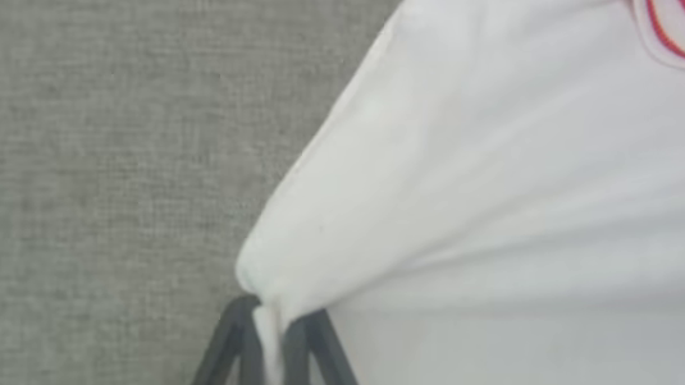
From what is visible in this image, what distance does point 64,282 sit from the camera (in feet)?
0.459

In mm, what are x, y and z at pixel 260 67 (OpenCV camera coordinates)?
(-22, -33, 169)

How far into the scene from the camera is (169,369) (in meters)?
0.137

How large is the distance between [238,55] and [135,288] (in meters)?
0.067

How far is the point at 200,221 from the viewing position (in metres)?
0.150

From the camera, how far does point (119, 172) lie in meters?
0.152

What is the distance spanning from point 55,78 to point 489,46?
108 millimetres

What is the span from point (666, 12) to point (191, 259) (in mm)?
139

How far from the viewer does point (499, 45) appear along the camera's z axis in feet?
0.520

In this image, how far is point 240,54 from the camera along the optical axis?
17.0cm

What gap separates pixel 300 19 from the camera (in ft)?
0.581

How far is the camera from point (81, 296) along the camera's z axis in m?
0.139

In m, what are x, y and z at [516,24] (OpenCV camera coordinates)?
(0.041, -0.040, 0.160)

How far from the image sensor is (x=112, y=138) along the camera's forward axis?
155 mm

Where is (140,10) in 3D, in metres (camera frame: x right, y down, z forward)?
(-0.054, -0.048, 0.171)
